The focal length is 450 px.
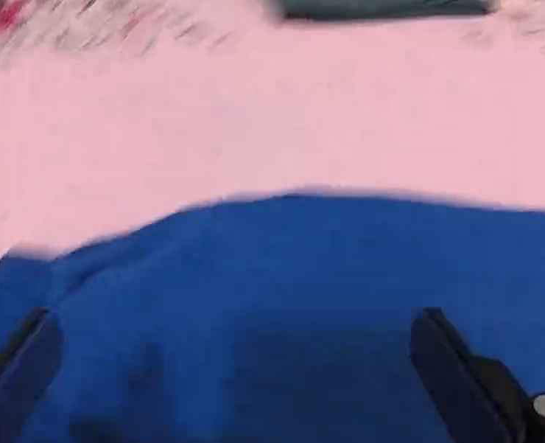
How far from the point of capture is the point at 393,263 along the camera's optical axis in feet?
0.670

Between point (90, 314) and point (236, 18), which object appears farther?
point (236, 18)

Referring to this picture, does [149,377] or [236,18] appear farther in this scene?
[236,18]

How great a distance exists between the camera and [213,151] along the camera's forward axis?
32.0 cm

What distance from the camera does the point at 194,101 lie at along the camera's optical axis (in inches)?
14.00

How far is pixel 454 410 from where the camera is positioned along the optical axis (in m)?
0.088

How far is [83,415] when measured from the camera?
16.1 cm

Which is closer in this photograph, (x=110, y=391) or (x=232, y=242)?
(x=110, y=391)

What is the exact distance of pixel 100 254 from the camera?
212 mm

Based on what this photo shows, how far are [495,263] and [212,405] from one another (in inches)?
5.72

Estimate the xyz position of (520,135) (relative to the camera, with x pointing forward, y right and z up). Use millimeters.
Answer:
(323, 202, 65)

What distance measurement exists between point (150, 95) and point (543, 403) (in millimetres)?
361

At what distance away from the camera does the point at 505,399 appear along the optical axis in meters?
0.075

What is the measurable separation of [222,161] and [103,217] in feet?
0.298

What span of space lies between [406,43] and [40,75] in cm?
36.5

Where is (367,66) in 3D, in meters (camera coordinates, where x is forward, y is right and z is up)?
(0.380, 0.086, 0.135)

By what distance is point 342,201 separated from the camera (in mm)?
226

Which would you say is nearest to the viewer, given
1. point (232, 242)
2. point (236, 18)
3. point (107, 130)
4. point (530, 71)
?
point (232, 242)

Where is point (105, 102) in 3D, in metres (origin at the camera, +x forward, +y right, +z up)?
(0.361, -0.142, 0.101)

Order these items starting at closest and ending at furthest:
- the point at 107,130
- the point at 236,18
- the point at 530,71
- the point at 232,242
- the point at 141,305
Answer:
the point at 141,305, the point at 232,242, the point at 107,130, the point at 530,71, the point at 236,18

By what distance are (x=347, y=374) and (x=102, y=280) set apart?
0.115 metres

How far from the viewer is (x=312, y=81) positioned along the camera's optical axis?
0.367m

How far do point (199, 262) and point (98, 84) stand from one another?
0.257 meters
